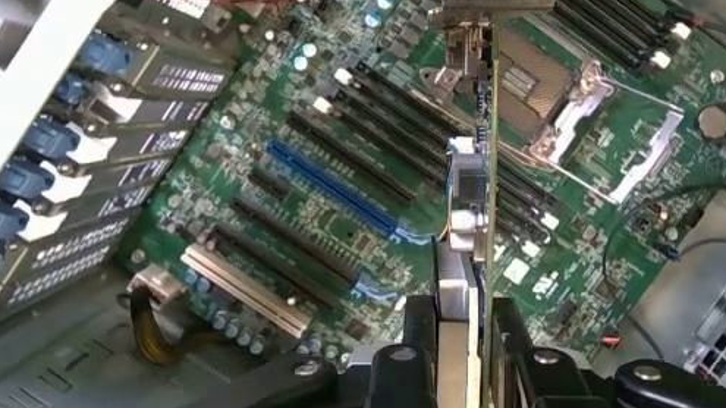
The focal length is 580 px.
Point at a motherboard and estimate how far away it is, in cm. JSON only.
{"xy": [308, 181], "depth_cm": 34.9}
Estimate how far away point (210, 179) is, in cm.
35.2
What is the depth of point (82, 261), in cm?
31.4
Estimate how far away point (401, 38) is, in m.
0.344
